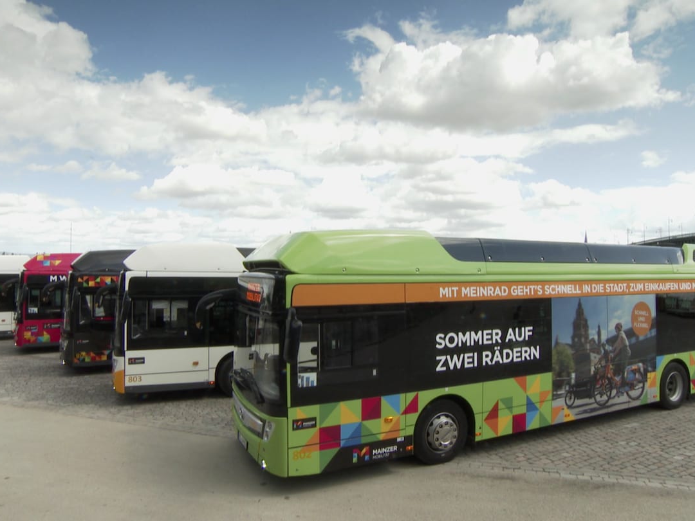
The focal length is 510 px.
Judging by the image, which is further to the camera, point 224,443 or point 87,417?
point 87,417

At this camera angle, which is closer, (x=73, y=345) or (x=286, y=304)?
(x=286, y=304)

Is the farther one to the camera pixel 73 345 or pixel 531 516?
pixel 73 345

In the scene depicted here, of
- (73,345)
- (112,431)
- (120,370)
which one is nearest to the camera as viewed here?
(112,431)

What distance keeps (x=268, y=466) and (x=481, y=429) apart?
3.13m

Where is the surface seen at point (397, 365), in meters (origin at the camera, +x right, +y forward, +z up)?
(0.66, 6.67, -1.37)

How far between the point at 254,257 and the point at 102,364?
9.35m

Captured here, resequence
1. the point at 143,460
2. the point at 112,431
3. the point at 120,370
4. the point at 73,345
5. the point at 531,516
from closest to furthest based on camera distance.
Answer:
the point at 531,516
the point at 143,460
the point at 112,431
the point at 120,370
the point at 73,345

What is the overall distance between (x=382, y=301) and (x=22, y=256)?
21.1m

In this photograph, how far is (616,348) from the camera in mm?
8789

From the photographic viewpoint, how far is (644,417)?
31.0ft

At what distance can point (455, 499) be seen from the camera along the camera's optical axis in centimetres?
603

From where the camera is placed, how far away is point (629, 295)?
29.8 ft

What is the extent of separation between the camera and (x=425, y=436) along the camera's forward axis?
6.91m

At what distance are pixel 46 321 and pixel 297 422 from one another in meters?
16.0

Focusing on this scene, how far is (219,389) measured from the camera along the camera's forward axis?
38.0 ft

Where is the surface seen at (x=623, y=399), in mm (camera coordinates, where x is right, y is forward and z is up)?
(4907, 8931, -2471)

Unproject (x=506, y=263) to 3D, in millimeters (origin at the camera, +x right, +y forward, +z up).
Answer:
(2485, 7880, -48)

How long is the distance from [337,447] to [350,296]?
6.13ft

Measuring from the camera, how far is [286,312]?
19.7 ft

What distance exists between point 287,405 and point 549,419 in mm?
4474

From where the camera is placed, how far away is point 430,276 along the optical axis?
708 centimetres

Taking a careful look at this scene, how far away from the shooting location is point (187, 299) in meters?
11.2
